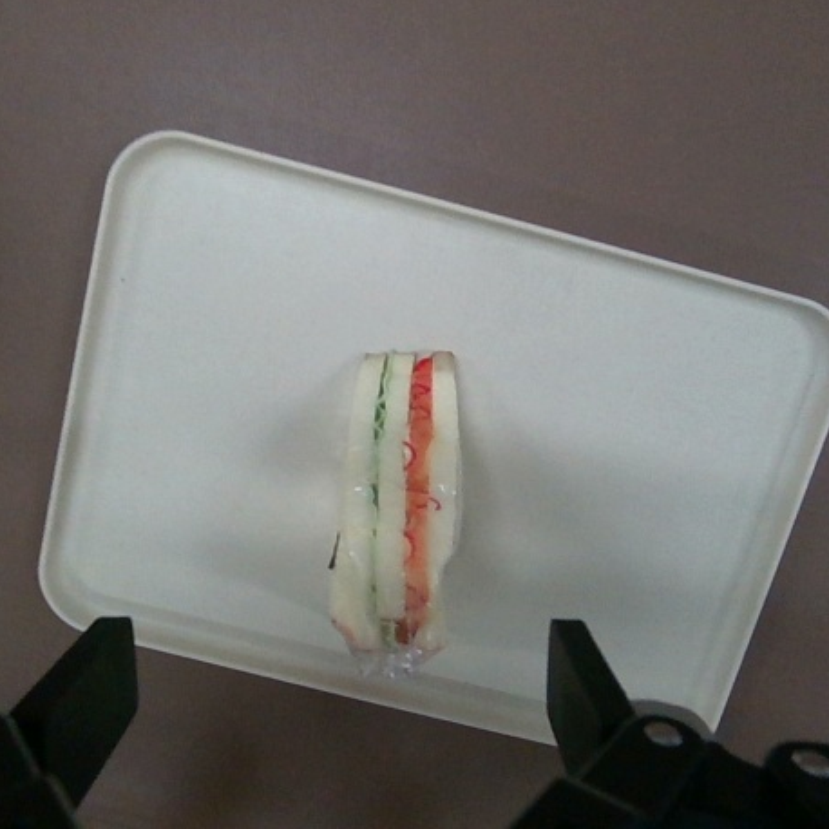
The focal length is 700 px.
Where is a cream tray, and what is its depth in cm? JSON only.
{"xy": [630, 431], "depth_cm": 36.3}
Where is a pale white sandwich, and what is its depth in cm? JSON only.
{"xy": [399, 504], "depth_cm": 31.2}
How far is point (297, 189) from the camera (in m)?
0.345
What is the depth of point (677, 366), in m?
0.357
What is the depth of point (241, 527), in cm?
37.6
